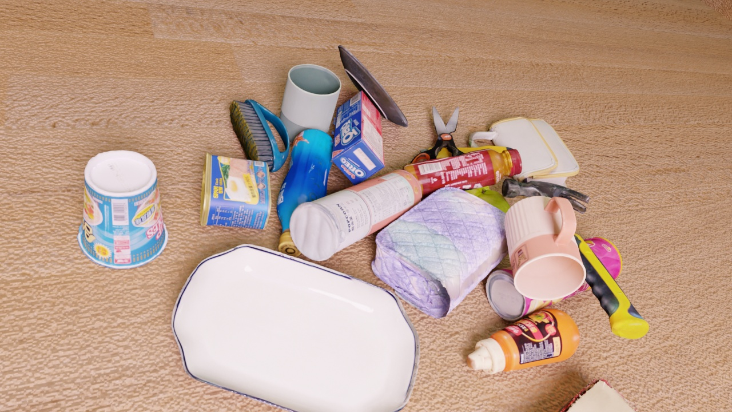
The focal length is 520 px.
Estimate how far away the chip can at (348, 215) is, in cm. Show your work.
Opposite edges: (294, 244), (413, 176)
True span across the view ~ 18.1 cm
Apparent span = sqrt((413 - 294)**2 + (244 - 176)**2) = 137 px
Distance = focal length * true span / apparent span = 520 * 18.1 / 137 = 68.7 cm
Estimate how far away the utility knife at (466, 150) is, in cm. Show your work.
Opposite edges: (438, 154), (506, 147)
True span across the view ~ 12.0 cm
Apparent span = sqrt((506 - 438)**2 + (154 - 147)**2) = 68 px
Distance = focal length * true span / apparent span = 520 * 12.0 / 68 = 91.8 cm
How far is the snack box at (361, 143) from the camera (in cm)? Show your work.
Opposite edges: (353, 96), (359, 182)
True span across the view ~ 13.3 cm
Apparent span = sqrt((359 - 353)**2 + (182 - 96)**2) = 86 px
Distance = focal length * true span / apparent span = 520 * 13.3 / 86 = 80.4 cm
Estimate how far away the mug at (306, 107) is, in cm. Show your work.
Opposite edges: (293, 66), (292, 140)
True span across the view ~ 11.7 cm
Apparent span = sqrt((293 - 292)**2 + (140 - 66)**2) = 74 px
Distance = focal length * true span / apparent span = 520 * 11.7 / 74 = 82.2 cm
